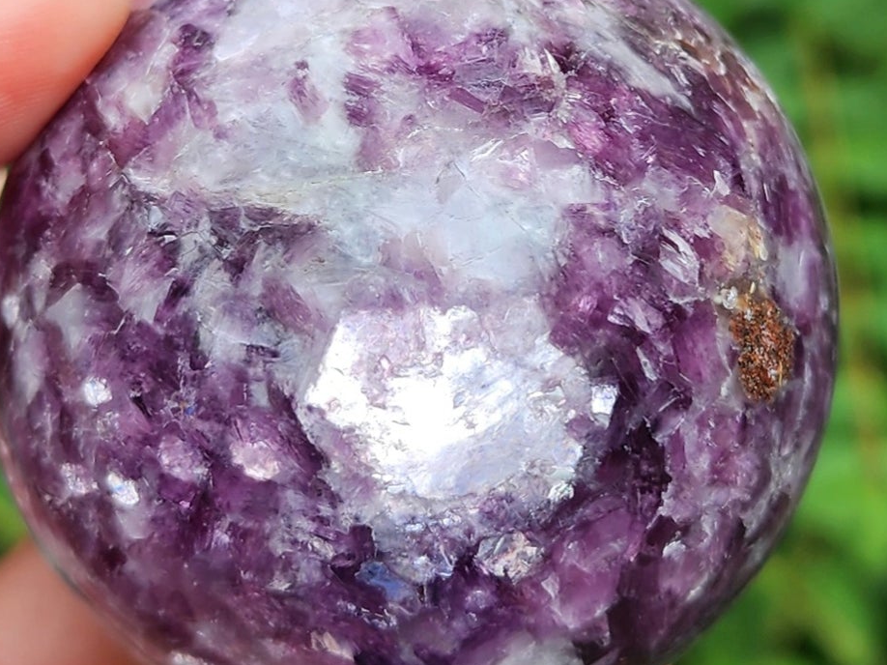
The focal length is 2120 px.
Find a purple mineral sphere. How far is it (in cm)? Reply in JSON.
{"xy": [412, 325], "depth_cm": 15.6}
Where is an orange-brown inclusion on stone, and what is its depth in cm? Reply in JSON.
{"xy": [762, 347], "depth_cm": 16.5}
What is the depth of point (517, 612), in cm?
16.1
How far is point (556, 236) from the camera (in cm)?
15.9
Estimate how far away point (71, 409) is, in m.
0.166
